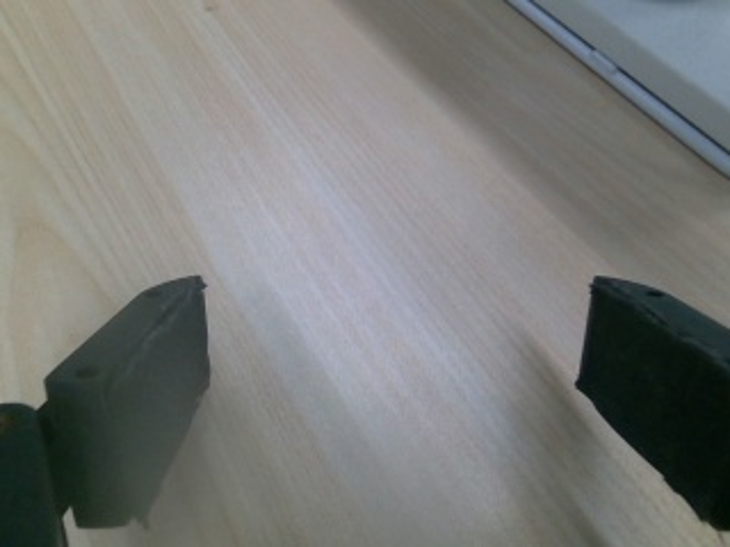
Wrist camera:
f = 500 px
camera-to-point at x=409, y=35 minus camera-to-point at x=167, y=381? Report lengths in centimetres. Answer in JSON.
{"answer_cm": 9.3}

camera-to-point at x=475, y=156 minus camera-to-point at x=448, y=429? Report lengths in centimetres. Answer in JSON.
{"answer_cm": 3.7}

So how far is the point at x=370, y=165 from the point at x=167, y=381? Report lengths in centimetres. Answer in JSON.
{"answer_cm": 8.6}

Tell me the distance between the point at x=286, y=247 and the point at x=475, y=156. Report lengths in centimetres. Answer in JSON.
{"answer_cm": 6.1}

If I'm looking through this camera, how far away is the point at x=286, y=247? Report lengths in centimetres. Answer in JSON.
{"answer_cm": 12.6}

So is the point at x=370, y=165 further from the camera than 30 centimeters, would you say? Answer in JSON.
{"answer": false}

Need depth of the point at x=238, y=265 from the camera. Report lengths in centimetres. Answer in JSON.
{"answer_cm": 12.3}

